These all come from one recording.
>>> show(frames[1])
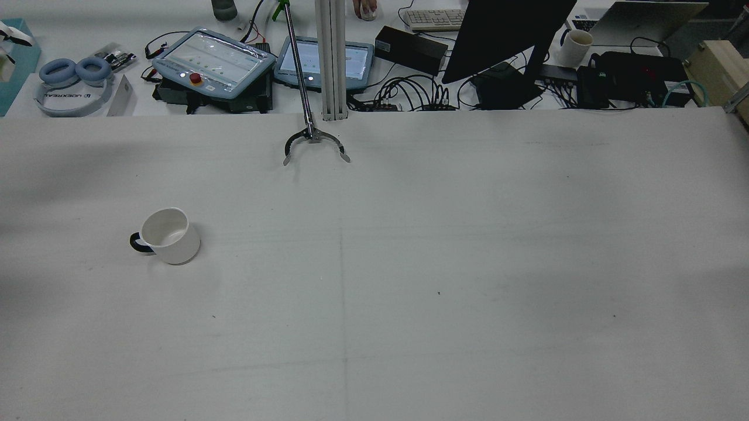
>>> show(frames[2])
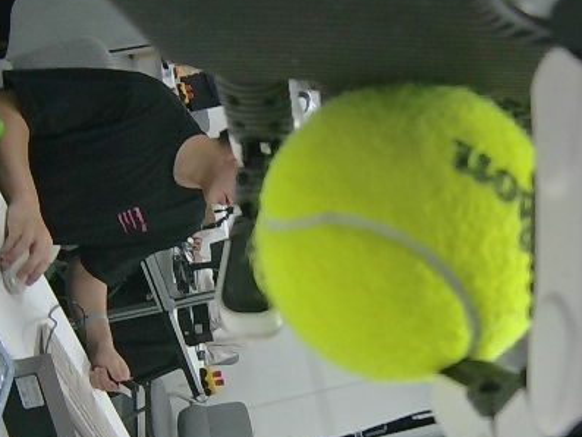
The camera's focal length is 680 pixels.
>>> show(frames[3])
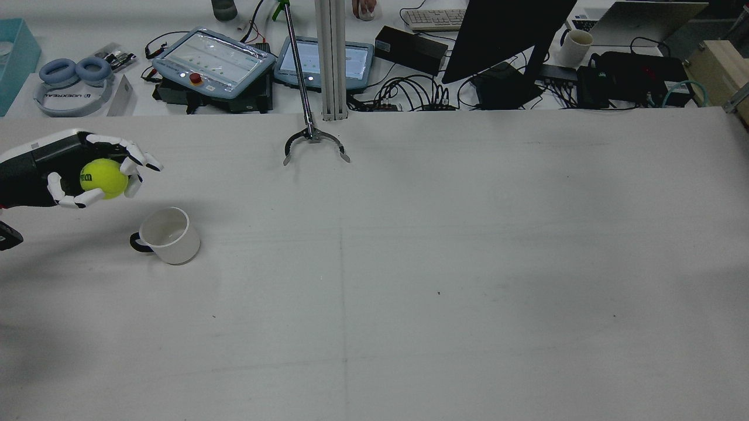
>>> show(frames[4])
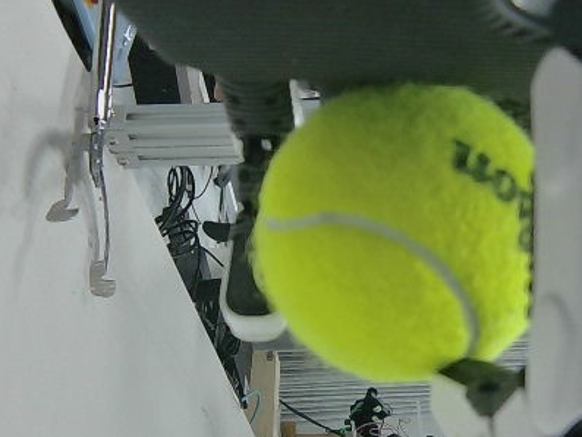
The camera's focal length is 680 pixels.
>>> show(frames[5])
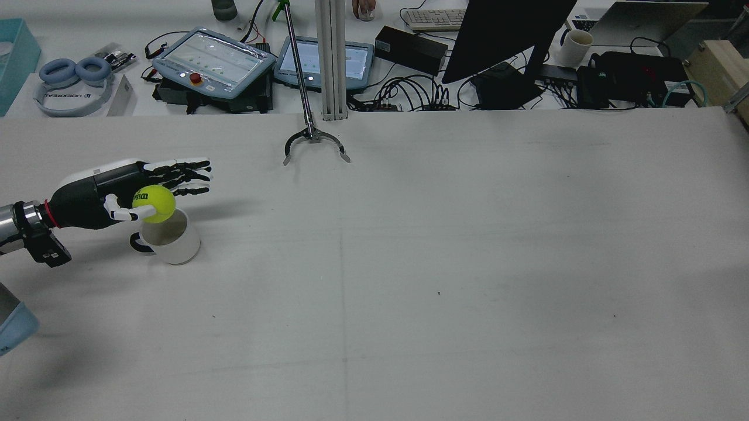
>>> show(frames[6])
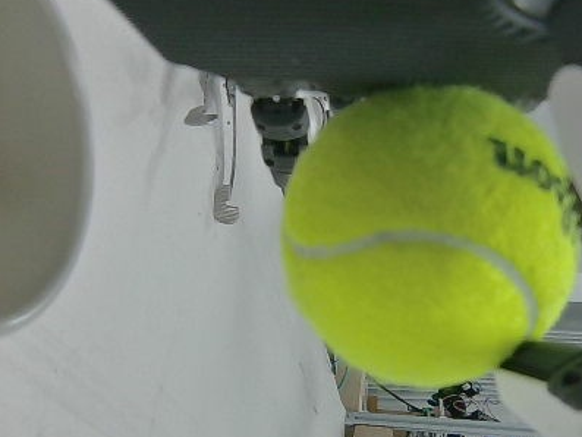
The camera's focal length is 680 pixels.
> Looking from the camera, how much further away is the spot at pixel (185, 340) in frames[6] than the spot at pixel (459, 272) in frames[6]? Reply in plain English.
The camera's distance to the spot at pixel (185, 340) in frames[6] is greater than its distance to the spot at pixel (459, 272) in frames[6] by 0.440 metres.
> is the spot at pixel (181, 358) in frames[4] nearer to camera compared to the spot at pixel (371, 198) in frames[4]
No.
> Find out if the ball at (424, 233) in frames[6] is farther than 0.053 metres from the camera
Yes.
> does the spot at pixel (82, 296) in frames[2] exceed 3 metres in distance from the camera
No.
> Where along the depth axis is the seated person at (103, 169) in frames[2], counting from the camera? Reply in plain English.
From where the picture was taken, the seated person at (103, 169) in frames[2] is about 1.468 metres away.
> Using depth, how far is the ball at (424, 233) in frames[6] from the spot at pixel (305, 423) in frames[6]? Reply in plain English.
The Euclidean distance from the ball at (424, 233) in frames[6] to the spot at pixel (305, 423) in frames[6] measures 1.057 metres.
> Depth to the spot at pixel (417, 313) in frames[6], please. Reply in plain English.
Measured from the camera, the spot at pixel (417, 313) in frames[6] is 0.107 metres away.
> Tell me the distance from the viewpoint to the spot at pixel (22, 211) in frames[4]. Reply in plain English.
The range from the camera to the spot at pixel (22, 211) in frames[4] is 0.514 metres.
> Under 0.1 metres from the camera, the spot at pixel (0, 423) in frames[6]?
No.
